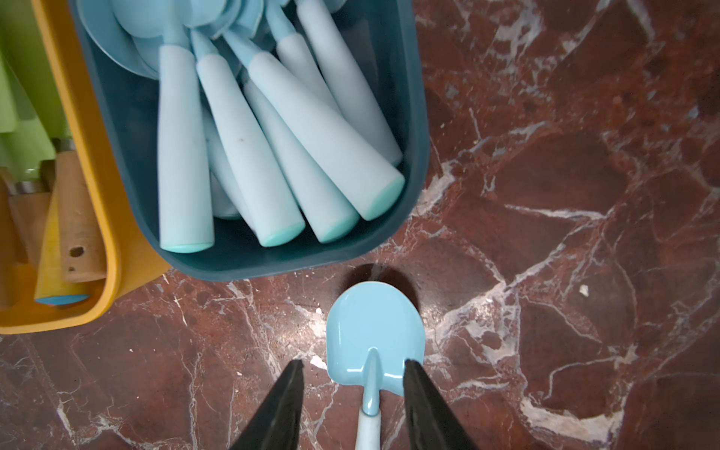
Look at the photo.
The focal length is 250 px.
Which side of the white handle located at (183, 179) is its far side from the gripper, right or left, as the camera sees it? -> left
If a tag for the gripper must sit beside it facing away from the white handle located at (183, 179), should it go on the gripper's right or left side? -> right
